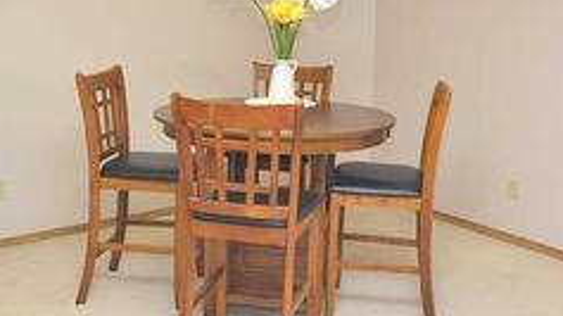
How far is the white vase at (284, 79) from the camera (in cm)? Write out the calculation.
Edges: (282, 59), (282, 104)
Physical size ≈ 19.0 cm
Size in the image = 104 − 59 = 45 px
Focal length ≈ 680 px
Distance from the camera = focal length × physical size ÷ size in the image = 680 × 19.0 ÷ 45 = 287.1 cm
